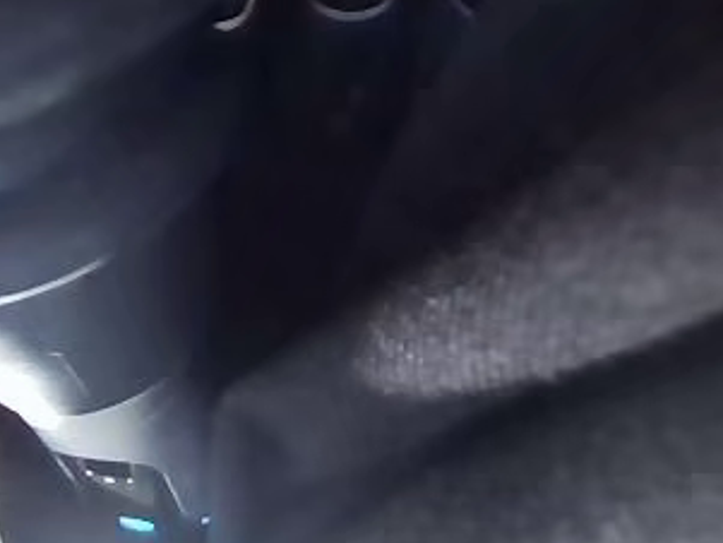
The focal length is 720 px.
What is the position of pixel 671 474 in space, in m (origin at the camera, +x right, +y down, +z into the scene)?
(0.017, 0.012, 0.047)

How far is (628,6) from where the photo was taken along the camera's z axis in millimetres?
49

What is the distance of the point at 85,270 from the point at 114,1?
2.3 cm

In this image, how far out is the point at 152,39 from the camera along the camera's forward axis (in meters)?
0.065

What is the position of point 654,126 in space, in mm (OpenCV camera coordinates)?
(16, -8, 47)

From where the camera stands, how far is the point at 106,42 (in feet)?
0.204

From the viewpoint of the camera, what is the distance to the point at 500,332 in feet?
0.168

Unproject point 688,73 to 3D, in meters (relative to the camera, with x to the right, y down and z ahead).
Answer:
(0.017, -0.011, 0.045)

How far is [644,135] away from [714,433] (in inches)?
0.68

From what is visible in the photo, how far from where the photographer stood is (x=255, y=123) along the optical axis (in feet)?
0.301

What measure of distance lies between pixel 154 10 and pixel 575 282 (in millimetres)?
42

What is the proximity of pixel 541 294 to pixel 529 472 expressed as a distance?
0.012 metres

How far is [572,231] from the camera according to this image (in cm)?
5.0

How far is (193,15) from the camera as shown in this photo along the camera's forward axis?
0.067 meters

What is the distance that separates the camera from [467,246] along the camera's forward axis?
54mm

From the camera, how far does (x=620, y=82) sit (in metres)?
0.048
